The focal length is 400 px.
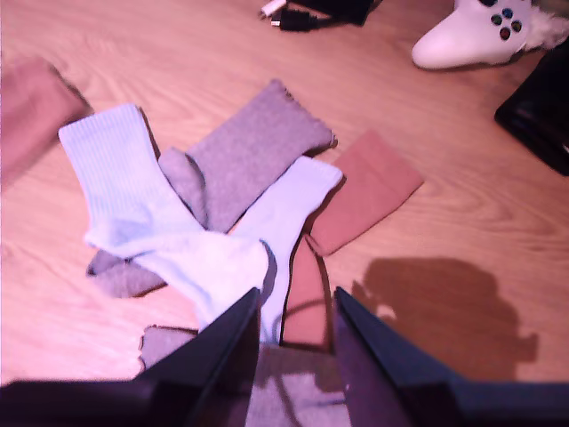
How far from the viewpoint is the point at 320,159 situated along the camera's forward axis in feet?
1.212

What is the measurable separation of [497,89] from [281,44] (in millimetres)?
220

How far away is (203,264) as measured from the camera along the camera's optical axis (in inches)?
12.03

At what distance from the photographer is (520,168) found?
1.242 feet

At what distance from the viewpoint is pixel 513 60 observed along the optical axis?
417mm

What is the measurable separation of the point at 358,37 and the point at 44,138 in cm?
31.5

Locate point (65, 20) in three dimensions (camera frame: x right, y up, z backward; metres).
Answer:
(-0.223, 0.193, -0.398)

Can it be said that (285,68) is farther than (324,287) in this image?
Yes

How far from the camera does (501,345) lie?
328mm

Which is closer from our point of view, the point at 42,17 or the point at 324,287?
the point at 324,287

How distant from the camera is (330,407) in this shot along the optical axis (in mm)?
279

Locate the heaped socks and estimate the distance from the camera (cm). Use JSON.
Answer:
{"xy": [214, 205], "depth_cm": 34.3}

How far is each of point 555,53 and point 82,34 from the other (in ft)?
1.525

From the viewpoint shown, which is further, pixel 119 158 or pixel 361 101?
pixel 361 101

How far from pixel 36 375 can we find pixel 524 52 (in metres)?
0.533

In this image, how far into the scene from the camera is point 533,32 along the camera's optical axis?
0.386m

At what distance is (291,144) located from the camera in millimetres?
357

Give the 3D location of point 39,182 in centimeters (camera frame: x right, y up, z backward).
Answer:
(-21.5, 2.8, -34.7)
